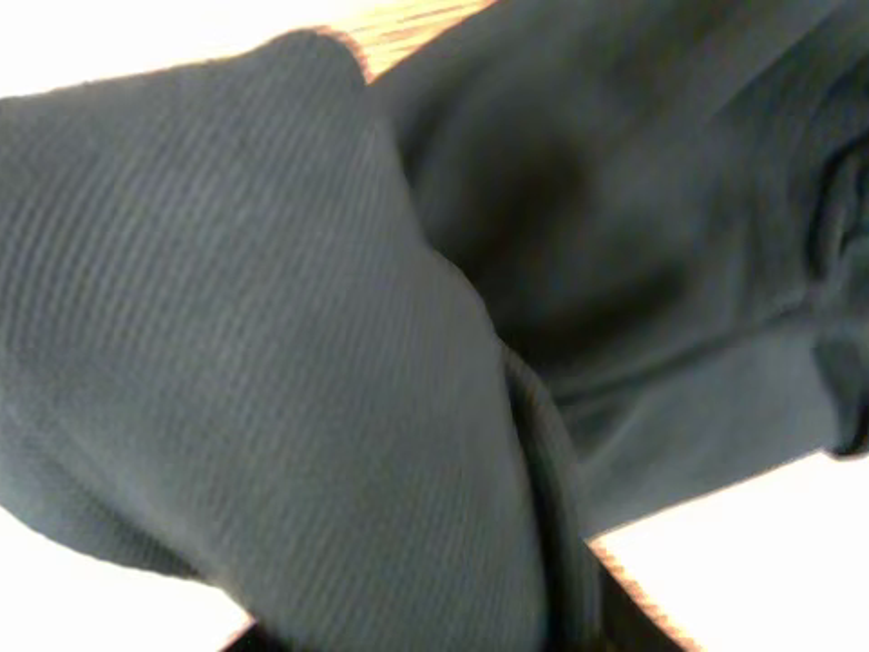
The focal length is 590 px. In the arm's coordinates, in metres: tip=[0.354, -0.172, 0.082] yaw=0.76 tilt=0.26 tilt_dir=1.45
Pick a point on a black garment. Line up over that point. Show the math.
Black garment: at (685, 192)
Spot straight below the gripper: (400, 353)
Offset right in the picture ≈ 0.089 m
Offset up in the picture ≈ 0.048 m
Picture right, in the arm's axes = (cos(yaw), sin(yaw)) = (cos(0.76), sin(0.76)) = (0.725, 0.689)
Picture up, in the arm's axes = (-sin(yaw), cos(yaw)) = (-0.689, 0.725)
Move = offset right * picture right + offset up * picture up = 0.089 * (0.725, 0.689) + 0.048 * (-0.689, 0.725) = (0.031, 0.096) m
New position = tip + move = (0.354, -0.172) + (0.031, 0.096) = (0.385, -0.076) m
Distance to move = sqrt(0.031^2 + 0.096^2) = 0.101 m
Lined up before moving (within 0.02 m)? 0.101 >= 0.02, so no
